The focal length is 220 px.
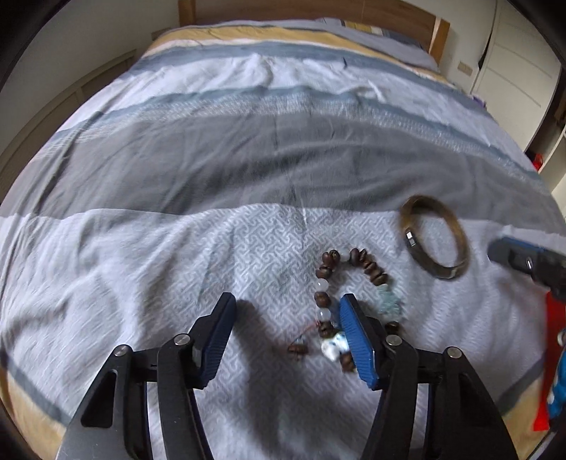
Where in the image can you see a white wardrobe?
(512, 53)

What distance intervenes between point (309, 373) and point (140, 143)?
0.915ft

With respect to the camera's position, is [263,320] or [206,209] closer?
[263,320]

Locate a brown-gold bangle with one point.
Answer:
(410, 241)

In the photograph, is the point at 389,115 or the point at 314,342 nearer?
the point at 314,342

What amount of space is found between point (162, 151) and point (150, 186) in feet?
0.172

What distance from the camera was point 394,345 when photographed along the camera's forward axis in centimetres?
7.0

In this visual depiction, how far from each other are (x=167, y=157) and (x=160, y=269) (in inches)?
4.80

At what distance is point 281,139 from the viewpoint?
7.92 inches

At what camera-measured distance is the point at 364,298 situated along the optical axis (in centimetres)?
12.4

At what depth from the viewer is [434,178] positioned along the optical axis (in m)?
0.197

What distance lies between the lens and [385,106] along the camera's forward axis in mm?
295

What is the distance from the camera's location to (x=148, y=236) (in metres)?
0.136

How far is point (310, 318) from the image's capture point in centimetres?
11.6

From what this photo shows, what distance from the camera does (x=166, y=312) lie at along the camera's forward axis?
0.111m

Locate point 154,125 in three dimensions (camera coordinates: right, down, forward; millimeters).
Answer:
(-176, -152, 217)

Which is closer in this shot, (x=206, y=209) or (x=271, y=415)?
(x=271, y=415)

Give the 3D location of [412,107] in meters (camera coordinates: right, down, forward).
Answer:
(0.255, -0.275, 0.329)

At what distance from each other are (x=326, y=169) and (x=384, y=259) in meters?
0.092
